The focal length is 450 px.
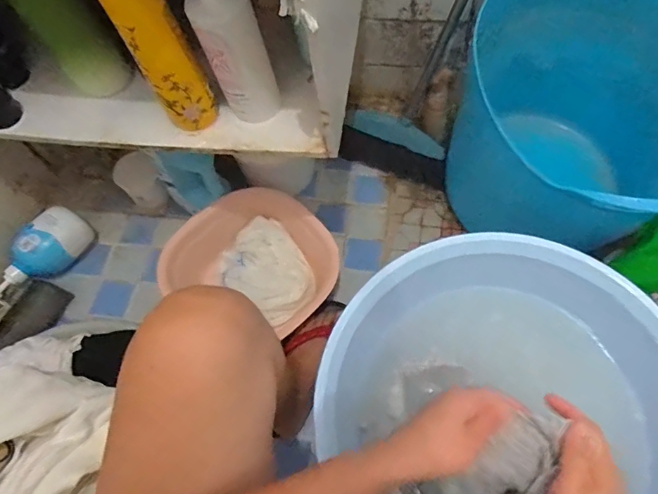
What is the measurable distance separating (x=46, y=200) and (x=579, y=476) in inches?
40.47

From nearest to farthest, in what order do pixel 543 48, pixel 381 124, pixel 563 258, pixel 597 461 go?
1. pixel 597 461
2. pixel 563 258
3. pixel 543 48
4. pixel 381 124

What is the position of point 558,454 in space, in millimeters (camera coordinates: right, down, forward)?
(195, 176, 370)

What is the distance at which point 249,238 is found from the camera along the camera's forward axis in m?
0.884

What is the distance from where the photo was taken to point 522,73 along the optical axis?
0.826 m

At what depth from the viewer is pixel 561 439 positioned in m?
0.367

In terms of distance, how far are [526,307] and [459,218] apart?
1.149 feet

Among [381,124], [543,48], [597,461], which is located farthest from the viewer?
[381,124]

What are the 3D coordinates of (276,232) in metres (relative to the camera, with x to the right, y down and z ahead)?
(-0.099, -0.027, 0.883)

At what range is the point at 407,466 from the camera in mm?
350

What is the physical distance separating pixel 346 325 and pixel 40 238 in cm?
63.3

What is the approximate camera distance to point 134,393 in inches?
13.95

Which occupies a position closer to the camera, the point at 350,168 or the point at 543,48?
the point at 543,48

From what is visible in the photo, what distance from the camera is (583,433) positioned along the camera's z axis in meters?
0.362

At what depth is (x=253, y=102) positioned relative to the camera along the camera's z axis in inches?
23.00

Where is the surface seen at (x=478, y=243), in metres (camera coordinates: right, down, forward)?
(0.182, -0.005, 0.535)

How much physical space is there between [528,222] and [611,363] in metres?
0.347

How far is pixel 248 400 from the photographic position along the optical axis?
360 millimetres

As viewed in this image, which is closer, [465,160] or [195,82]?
[195,82]

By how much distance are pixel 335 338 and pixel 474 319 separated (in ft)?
0.645

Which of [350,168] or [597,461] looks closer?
[597,461]

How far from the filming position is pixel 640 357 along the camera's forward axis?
1.677ft

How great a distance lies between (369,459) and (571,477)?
0.161 m
